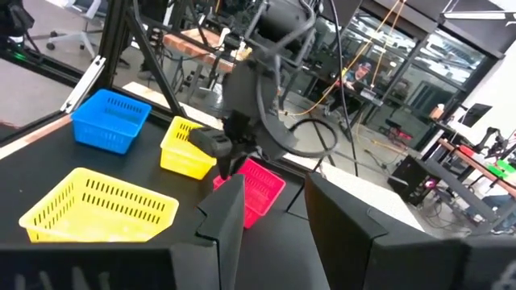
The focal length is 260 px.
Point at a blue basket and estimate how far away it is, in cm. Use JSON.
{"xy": [108, 119], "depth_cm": 59.1}
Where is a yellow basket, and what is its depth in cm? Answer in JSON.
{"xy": [95, 209], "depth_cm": 39.1}
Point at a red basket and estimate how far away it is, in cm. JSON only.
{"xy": [264, 184], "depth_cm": 59.7}
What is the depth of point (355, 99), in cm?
433.0
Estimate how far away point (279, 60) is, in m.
0.29
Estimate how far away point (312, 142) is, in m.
3.48
